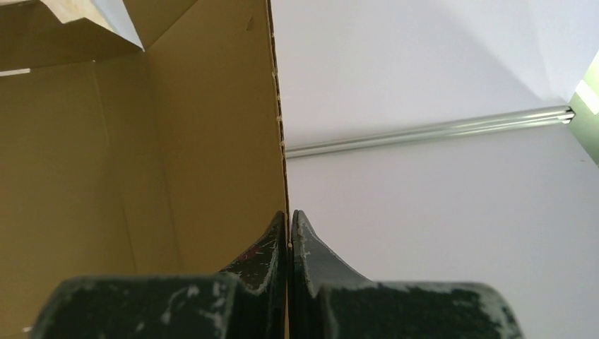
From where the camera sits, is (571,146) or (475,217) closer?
(475,217)

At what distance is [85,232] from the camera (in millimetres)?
272

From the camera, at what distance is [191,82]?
230 mm

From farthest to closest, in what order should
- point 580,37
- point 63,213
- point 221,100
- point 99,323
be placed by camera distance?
1. point 580,37
2. point 63,213
3. point 221,100
4. point 99,323

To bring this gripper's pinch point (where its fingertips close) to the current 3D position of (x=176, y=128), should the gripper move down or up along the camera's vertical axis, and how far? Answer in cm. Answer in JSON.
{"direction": "up", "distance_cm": 5.6}

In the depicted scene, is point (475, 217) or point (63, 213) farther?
point (475, 217)

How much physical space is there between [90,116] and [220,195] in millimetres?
164

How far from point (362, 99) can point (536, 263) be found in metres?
0.492

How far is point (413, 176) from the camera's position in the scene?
0.756 meters

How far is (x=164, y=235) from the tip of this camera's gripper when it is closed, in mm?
182

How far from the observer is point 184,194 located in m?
0.257

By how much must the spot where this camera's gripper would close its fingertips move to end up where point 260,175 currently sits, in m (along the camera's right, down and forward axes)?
(-0.020, -0.018, 0.035)

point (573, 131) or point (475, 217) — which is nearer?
point (475, 217)

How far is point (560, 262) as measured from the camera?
0.575 meters

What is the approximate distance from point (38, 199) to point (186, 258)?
0.455ft

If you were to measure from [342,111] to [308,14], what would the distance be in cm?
26.5

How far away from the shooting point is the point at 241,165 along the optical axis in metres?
0.197

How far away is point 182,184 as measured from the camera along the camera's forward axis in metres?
0.256

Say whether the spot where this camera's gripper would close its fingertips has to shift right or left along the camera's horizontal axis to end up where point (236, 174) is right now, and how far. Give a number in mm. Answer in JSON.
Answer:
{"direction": "left", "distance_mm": 37}

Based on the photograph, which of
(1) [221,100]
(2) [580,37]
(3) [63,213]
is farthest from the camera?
(2) [580,37]

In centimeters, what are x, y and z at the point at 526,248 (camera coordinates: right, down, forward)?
(45.2, 15.4, 60.1)

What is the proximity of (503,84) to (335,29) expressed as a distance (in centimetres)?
42.7

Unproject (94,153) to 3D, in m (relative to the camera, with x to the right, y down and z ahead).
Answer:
(-0.189, -0.017, 0.278)

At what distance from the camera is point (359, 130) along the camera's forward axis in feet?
2.723

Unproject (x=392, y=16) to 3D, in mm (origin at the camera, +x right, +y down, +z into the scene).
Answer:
(175, -294, 574)

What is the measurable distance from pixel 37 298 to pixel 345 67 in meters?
0.621

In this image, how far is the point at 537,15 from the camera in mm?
572
